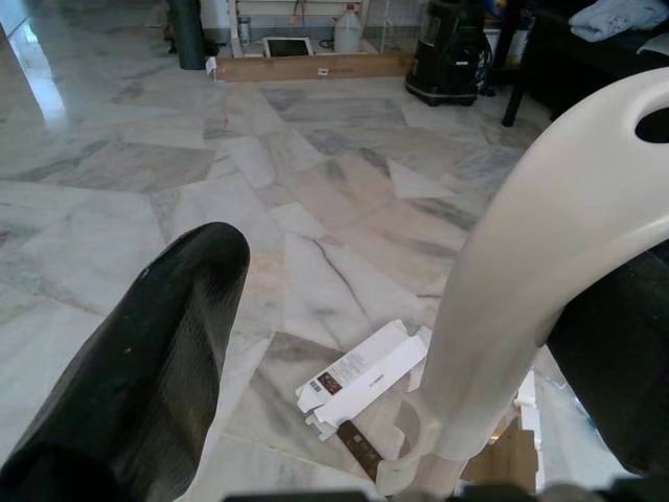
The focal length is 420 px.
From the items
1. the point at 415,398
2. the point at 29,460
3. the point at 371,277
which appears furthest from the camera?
the point at 371,277

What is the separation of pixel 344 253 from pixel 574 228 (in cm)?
110.5

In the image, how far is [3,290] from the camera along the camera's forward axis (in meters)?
0.991

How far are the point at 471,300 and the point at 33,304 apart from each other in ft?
3.773

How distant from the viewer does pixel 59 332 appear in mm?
916

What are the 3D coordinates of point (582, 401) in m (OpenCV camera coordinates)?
(0.042, 0.026, 0.072)

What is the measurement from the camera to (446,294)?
0.086 meters

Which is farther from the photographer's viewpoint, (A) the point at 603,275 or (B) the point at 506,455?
(B) the point at 506,455

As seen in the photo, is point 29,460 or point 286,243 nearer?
point 29,460

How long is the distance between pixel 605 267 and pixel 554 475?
885 mm

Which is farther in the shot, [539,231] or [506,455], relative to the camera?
[506,455]

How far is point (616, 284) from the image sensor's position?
0.063m

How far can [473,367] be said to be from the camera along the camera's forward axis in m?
0.084

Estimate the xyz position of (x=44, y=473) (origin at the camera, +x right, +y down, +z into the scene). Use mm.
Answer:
(-42, 33, 61)

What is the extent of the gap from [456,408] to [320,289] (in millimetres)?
971

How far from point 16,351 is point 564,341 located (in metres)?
1.086

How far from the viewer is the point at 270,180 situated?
1.409 m

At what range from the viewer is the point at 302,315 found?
996 millimetres

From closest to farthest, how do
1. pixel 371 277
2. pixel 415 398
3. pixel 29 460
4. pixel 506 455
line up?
pixel 29 460, pixel 415 398, pixel 506 455, pixel 371 277

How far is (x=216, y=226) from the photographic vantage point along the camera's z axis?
0.364 feet

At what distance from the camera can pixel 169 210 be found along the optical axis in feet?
4.106

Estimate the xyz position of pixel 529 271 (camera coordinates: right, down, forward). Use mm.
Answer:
(31, 4, 67)

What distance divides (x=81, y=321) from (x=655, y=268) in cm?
108.6
